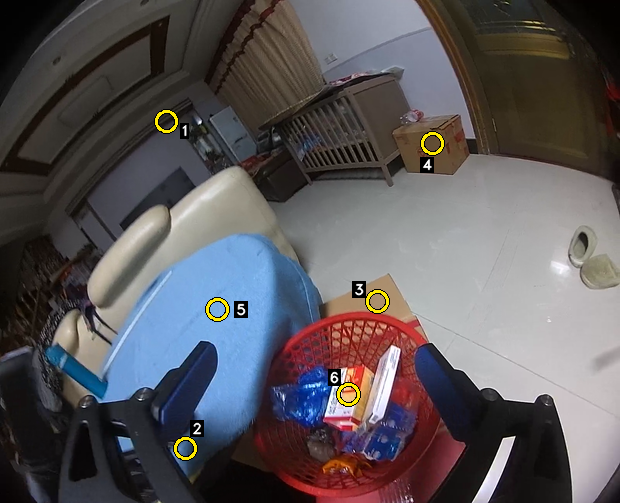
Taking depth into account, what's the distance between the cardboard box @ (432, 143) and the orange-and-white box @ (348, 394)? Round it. approximately 68 inches
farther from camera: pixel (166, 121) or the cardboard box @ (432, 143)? pixel (166, 121)
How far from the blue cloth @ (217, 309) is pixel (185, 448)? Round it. approximately 10 inches
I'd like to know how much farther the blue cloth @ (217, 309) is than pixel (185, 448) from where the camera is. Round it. approximately 8 inches
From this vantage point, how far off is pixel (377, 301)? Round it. approximately 19 inches
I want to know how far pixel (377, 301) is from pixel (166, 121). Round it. approximately 203 inches
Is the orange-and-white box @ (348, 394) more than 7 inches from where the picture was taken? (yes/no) yes
